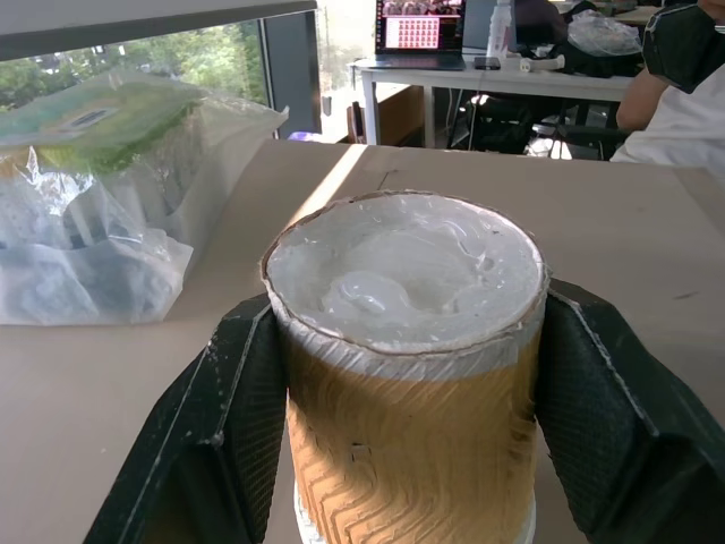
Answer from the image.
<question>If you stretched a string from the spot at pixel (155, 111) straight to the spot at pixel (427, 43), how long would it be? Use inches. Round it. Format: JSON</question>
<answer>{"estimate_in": 49}</answer>
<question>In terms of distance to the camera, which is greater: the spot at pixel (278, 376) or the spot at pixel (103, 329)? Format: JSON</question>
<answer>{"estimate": "spot at pixel (103, 329)"}</answer>
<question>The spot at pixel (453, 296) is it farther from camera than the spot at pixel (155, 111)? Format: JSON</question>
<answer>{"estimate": false}</answer>
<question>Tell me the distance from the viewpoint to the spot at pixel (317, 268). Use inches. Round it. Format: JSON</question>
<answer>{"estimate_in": 4}</answer>
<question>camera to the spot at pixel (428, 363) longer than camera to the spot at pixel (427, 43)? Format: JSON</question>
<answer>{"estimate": false}</answer>
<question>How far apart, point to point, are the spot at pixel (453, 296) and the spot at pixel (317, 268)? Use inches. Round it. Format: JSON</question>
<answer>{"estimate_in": 1}</answer>
